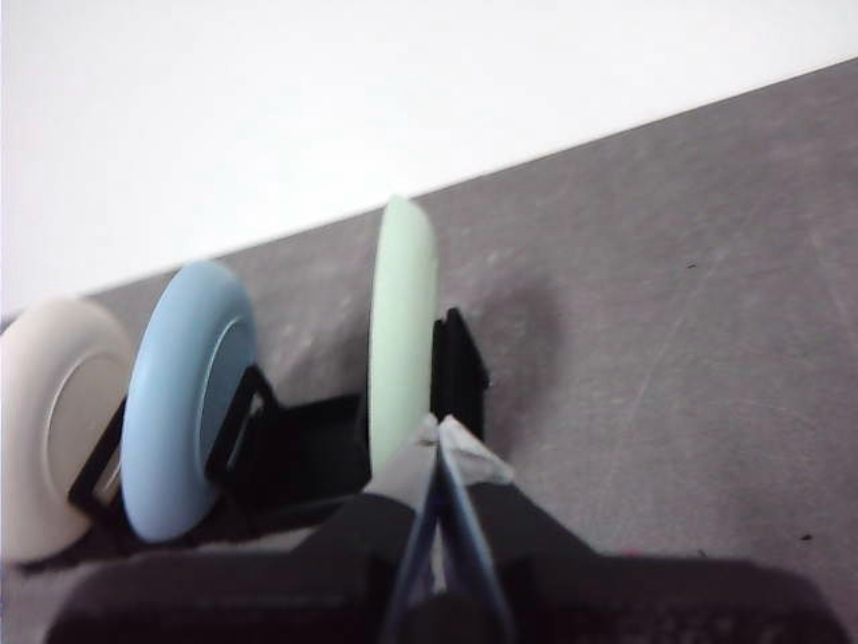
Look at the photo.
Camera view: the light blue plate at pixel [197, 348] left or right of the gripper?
left
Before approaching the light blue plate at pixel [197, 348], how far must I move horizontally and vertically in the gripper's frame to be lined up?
148 millimeters left, 79 millimeters down
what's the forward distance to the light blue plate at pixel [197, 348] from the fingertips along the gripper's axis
226 millimeters
